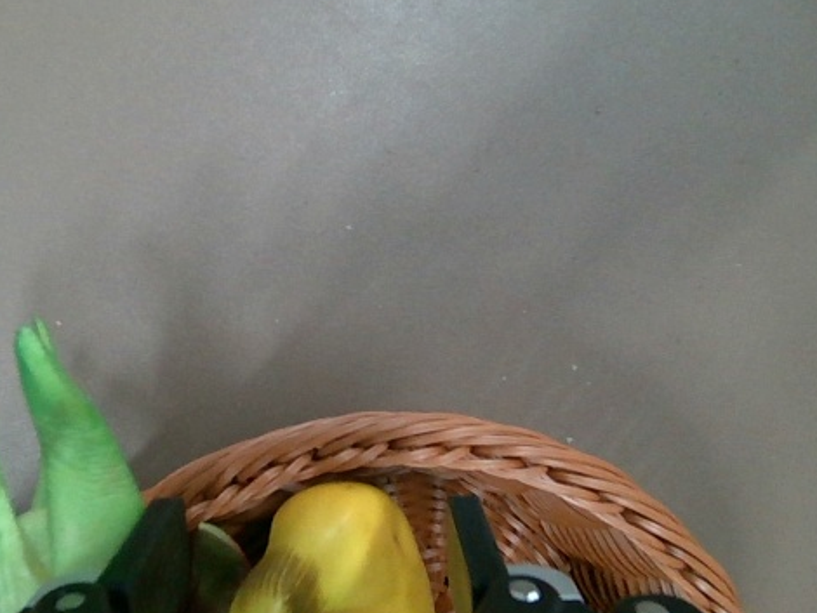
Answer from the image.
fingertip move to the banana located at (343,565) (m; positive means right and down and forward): +0.006, +0.014, +0.006
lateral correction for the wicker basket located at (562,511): right
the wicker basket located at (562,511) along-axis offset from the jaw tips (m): 0.050
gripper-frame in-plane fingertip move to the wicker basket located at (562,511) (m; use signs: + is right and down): +0.076, +0.021
